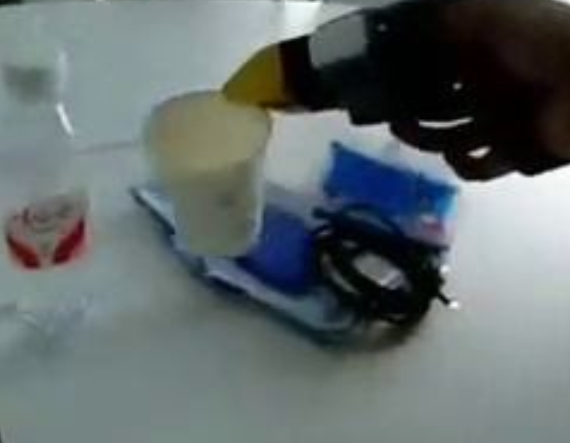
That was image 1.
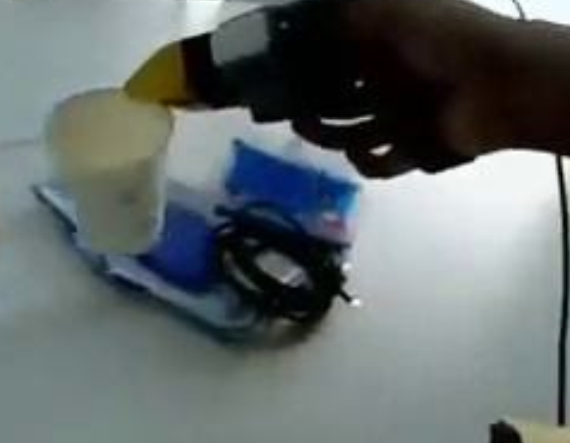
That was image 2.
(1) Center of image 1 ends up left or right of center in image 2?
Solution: Left.
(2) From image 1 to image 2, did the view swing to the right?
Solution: Yes.
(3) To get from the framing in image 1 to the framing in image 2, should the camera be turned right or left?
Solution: Right.
